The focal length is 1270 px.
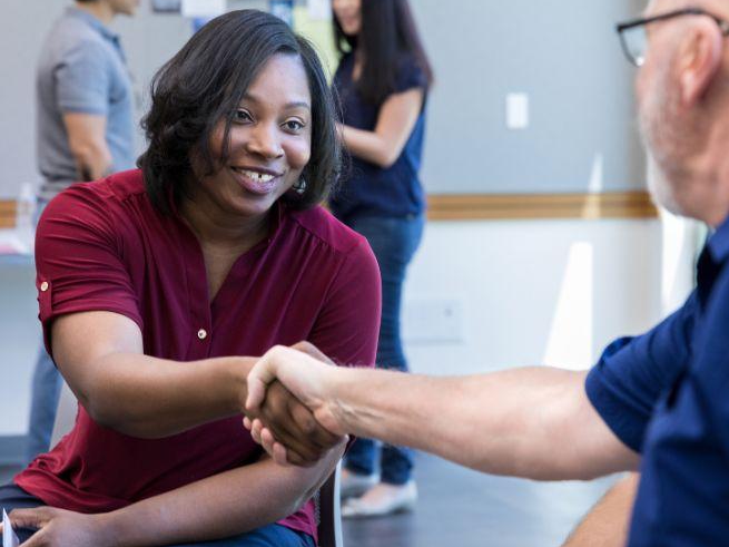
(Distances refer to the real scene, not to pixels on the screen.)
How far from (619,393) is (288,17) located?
3900mm

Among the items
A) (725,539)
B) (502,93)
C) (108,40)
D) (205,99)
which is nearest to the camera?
(725,539)

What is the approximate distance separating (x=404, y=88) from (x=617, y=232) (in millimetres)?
1958

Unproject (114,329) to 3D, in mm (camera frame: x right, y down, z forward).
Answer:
(-337, 75, 1725)

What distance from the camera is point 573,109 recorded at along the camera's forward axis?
5272mm

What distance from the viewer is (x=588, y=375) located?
143cm

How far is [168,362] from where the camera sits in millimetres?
1681

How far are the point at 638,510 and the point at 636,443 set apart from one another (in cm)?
40

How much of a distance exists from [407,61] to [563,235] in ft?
6.03

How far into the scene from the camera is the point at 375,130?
12.1 feet

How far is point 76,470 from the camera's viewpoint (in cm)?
187

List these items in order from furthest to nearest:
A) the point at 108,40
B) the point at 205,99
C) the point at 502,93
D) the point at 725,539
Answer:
the point at 502,93, the point at 108,40, the point at 205,99, the point at 725,539

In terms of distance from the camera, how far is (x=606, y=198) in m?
5.29

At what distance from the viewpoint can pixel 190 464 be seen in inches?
71.5

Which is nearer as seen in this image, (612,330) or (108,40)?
(108,40)

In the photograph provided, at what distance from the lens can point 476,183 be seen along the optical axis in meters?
5.19

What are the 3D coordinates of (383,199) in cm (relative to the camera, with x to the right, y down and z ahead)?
(6, -21, 370)

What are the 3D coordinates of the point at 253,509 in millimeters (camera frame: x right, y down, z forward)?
(-151, 321, 1734)

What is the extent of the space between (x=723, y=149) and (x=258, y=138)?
914 mm

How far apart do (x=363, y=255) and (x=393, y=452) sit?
2.01 m

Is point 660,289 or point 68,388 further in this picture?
point 660,289

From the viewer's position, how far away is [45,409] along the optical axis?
391 cm

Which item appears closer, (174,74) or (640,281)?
(174,74)
